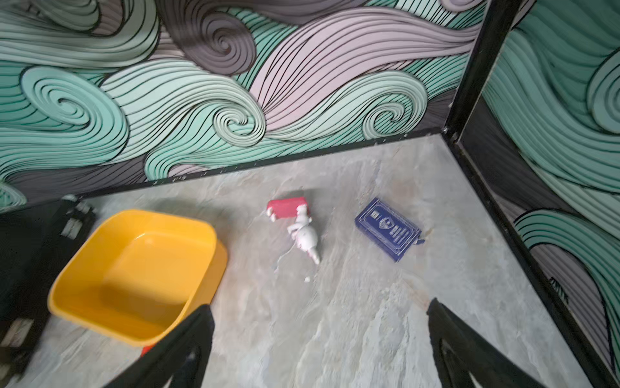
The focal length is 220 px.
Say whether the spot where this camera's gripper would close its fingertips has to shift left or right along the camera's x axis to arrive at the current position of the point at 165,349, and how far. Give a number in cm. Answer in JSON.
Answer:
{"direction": "left", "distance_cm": 5.0}

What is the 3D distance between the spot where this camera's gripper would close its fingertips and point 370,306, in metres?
0.260

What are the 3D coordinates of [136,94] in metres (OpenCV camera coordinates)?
(-0.342, -0.173, 0.415)

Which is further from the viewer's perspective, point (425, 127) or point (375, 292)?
point (425, 127)

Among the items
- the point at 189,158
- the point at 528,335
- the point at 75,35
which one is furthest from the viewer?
the point at 189,158

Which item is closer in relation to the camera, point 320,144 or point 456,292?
point 456,292

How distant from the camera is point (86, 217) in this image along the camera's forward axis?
464 mm

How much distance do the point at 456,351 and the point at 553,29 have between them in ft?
1.427

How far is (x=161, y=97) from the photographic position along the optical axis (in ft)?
1.390

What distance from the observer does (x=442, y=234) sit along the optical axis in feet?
1.183

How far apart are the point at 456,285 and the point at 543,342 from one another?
10.4 cm

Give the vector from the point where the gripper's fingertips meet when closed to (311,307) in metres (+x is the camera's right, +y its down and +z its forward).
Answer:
(-0.007, 0.112, 0.234)

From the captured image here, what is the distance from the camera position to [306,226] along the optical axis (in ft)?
1.197

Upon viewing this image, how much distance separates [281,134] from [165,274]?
1.123ft

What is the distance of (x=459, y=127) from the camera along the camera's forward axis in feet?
1.611

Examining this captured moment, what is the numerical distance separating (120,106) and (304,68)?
0.369 metres

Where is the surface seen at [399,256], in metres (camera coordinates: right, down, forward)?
(0.131, 0.094, 0.338)

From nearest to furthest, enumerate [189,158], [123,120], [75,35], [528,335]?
[528,335], [75,35], [123,120], [189,158]

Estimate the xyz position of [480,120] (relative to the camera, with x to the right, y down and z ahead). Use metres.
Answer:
(0.332, -0.134, 0.439)

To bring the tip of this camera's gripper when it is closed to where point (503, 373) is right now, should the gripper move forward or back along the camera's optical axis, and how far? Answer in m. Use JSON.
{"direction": "back", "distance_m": 0.035}

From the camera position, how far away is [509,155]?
386mm

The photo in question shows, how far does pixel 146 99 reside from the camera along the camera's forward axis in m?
0.423

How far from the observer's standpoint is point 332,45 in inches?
15.10

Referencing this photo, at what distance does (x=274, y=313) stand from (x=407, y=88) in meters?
0.467

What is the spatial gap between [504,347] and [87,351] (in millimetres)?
598

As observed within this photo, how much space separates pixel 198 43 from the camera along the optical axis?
36.3 cm

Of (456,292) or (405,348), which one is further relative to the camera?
(456,292)
